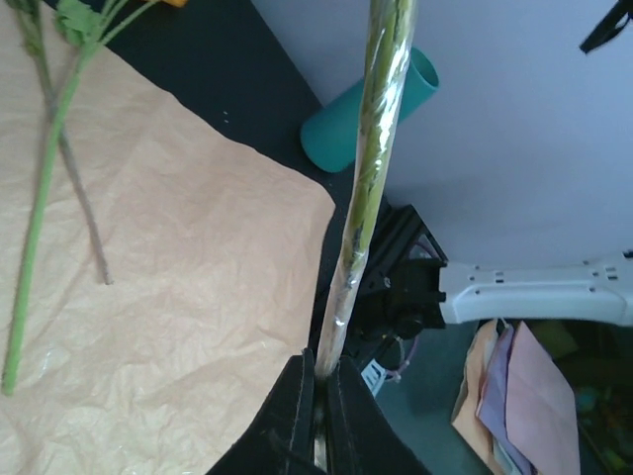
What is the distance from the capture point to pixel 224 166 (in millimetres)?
496

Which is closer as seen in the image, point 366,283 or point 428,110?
point 366,283

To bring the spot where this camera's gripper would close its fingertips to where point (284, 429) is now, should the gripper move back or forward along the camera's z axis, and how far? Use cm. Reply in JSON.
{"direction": "back", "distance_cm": 3.7}

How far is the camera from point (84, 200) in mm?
367

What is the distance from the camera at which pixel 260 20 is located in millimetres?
668

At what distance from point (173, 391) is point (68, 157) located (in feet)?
0.81

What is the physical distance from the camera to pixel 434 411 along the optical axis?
24.20 inches

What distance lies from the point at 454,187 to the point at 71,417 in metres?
0.67

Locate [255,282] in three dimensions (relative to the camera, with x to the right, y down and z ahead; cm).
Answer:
(-7.4, 5.0, 46.2)

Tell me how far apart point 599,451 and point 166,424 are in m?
3.60

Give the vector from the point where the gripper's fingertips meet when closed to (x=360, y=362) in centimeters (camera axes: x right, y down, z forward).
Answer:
(5.8, 13.5, 43.7)

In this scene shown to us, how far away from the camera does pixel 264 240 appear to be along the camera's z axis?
1.592ft

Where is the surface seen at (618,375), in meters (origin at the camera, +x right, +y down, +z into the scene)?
(1.985, 0.893, 2.530)

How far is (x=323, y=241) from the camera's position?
58.1 cm

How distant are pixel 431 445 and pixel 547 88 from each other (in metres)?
0.57

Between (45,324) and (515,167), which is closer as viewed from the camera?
(45,324)

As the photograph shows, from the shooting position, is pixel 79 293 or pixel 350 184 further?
pixel 350 184

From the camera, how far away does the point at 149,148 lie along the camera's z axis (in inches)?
17.19

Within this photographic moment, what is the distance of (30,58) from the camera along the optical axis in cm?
38.4

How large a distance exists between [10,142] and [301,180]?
0.33 metres

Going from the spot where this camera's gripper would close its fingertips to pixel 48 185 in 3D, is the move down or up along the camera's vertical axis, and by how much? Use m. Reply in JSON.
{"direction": "up", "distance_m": 0.083}

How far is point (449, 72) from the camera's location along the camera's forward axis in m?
0.64

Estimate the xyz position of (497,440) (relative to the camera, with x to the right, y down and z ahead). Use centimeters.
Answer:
(30.5, 34.0, 65.0)

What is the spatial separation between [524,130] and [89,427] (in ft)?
2.30

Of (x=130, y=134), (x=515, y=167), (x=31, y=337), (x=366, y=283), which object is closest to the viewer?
(x=31, y=337)

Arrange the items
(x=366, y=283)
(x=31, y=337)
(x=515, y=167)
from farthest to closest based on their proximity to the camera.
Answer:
(x=515, y=167) → (x=366, y=283) → (x=31, y=337)

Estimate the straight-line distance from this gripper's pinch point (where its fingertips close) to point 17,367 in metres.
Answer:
0.32
